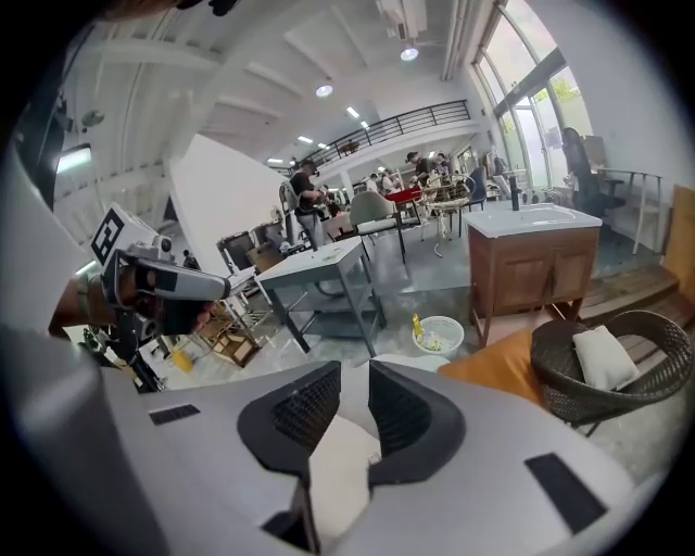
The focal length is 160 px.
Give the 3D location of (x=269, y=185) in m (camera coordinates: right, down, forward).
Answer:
(-2.094, -2.403, 3.454)

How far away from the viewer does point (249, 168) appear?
291.8 centimetres

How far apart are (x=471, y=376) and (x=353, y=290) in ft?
3.053

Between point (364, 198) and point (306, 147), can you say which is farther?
point (306, 147)

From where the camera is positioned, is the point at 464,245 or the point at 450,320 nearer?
the point at 450,320

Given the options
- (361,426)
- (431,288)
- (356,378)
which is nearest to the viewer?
(361,426)

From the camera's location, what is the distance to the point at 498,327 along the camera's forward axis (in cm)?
81.8

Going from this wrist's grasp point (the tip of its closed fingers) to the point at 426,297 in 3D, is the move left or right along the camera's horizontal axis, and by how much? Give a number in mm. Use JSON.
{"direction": "right", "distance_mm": 547}

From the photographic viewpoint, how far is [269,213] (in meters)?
3.413

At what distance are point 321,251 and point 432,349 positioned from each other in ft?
2.976

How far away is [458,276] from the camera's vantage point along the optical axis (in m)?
1.163

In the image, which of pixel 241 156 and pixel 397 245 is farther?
pixel 241 156

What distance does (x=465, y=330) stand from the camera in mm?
1075

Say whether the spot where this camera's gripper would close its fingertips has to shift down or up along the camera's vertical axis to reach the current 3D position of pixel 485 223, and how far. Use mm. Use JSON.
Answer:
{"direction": "up", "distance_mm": 318}

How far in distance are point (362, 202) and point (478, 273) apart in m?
1.110

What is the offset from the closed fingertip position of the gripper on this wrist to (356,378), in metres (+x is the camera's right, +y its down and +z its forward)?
(0.016, 0.347, 0.519)

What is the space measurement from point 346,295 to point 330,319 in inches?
25.27

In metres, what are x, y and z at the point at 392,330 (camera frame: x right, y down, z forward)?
(0.327, 0.418, 1.365)

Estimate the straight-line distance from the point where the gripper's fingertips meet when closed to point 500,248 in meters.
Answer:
0.725

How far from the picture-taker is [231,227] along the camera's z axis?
101.05 inches

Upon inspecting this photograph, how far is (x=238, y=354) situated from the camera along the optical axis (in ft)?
4.797

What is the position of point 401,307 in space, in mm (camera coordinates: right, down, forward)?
(381, 210, 1304)

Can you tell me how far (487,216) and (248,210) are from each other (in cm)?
383.5

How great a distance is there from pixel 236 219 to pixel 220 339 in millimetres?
2213

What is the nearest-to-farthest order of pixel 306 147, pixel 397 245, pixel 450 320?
pixel 450 320
pixel 397 245
pixel 306 147

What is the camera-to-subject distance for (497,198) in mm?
3352

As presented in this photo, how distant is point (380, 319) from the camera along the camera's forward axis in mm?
1391
